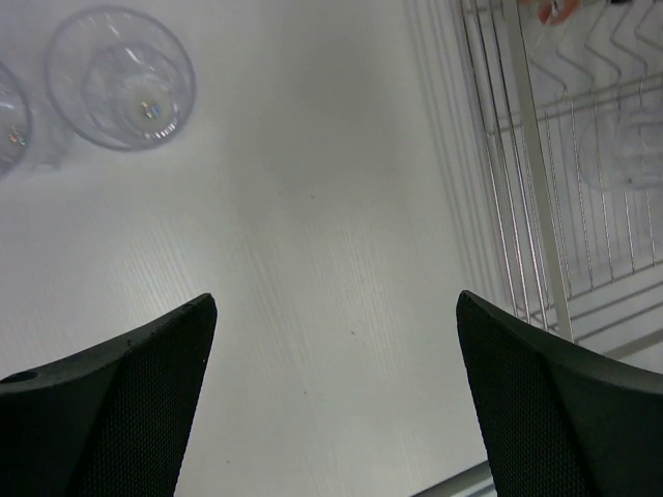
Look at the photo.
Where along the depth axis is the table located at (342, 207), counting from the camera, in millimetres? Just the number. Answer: 379
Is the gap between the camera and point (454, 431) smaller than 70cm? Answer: Yes.
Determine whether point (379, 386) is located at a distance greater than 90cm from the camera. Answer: No.
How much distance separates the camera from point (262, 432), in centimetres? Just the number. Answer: 38.8
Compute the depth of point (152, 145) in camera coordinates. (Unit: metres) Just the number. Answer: 0.330
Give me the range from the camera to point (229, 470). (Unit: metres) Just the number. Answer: 0.385
